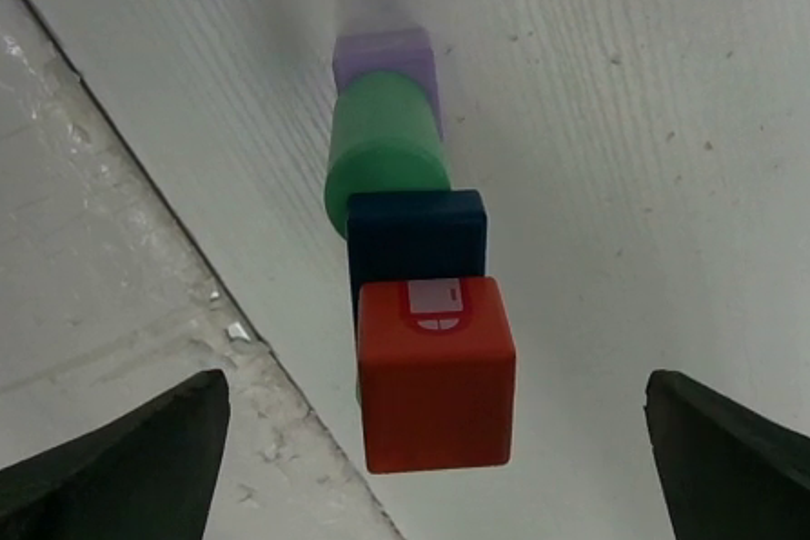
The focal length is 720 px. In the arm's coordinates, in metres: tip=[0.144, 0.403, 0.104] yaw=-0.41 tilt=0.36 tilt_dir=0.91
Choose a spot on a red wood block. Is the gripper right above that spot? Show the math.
Red wood block: at (438, 353)
Going straight down, the gripper lands at: (443, 368)
Offset right in the image: about -0.002 m
Offset up in the image: about 0.011 m
Image right, in the arm's axes = (cos(yaw), sin(yaw)) = (cos(-0.41), sin(-0.41)) = (0.917, -0.399)
Image up, in the arm's axes = (-sin(yaw), cos(yaw)) = (0.399, 0.917)
Move = offset right * image right + offset up * image up = -0.002 * (0.917, -0.399) + 0.011 * (0.399, 0.917) = (0.003, 0.011) m
New position = tip + move = (0.144, 0.403) + (0.003, 0.011) = (0.147, 0.414) m
Length of the move = sqrt(0.003^2 + 0.011^2) = 0.011 m
Lined up (within 0.02 m)? 0.011 < 0.02, so yes
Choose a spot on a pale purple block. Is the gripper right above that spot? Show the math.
Pale purple block: at (402, 51)
Going straight down, the gripper lands at: (443, 368)
Offset right in the image: about -0.004 m
Offset up in the image: about 0.042 m
Image right, in the arm's axes = (cos(yaw), sin(yaw)) = (cos(-0.41), sin(-0.41)) = (0.917, -0.399)
Image up, in the arm's axes = (-sin(yaw), cos(yaw)) = (0.399, 0.917)
Move = offset right * image right + offset up * image up = -0.004 * (0.917, -0.399) + 0.042 * (0.399, 0.917) = (0.013, 0.040) m
New position = tip + move = (0.144, 0.403) + (0.013, 0.040) = (0.157, 0.443) m
Length of the move = sqrt(0.013^2 + 0.040^2) = 0.042 m
Lined up (within 0.02 m)? 0.042 >= 0.02, so no
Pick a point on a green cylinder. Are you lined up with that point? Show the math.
Green cylinder: at (385, 135)
Going straight down, the gripper lands at: (443, 368)
Offset right in the image: about -0.010 m
Offset up in the image: about 0.038 m
Image right, in the arm's axes = (cos(yaw), sin(yaw)) = (cos(-0.41), sin(-0.41)) = (0.917, -0.399)
Image up, in the arm's axes = (-sin(yaw), cos(yaw)) = (0.399, 0.917)
Move = offset right * image right + offset up * image up = -0.010 * (0.917, -0.399) + 0.038 * (0.399, 0.917) = (0.006, 0.039) m
New position = tip + move = (0.144, 0.403) + (0.006, 0.039) = (0.150, 0.442) m
Length of the move = sqrt(0.006^2 + 0.039^2) = 0.039 m
Lined up (within 0.02 m)? 0.039 >= 0.02, so no
